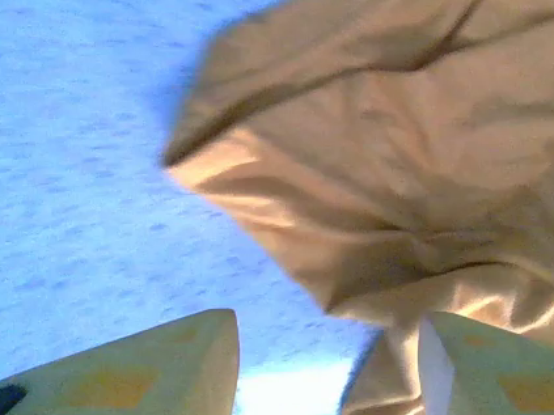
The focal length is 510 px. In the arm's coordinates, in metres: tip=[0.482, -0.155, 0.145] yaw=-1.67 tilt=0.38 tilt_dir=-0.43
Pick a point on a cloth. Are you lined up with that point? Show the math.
Cloth: at (480, 126)
Spot straight below the gripper: (291, 197)
Error right in the picture ~ 0.085 m
Error up in the picture ~ 0.030 m
Picture right, in the arm's axes = (cos(yaw), sin(yaw)) = (cos(-1.67), sin(-1.67)) = (-0.099, -0.995)
Picture up, in the arm's axes = (-sin(yaw), cos(yaw)) = (0.995, -0.099)
Move = error right * picture right + error up * picture up = 0.085 * (-0.099, -0.995) + 0.030 * (0.995, -0.099) = (0.021, -0.088) m
New position = tip + move = (0.482, -0.155) + (0.021, -0.088) = (0.503, -0.243) m
Distance to move = sqrt(0.021**2 + (-0.088)**2) = 0.090 m
Lined up (within 0.02 m)? 0.090 >= 0.02, so no
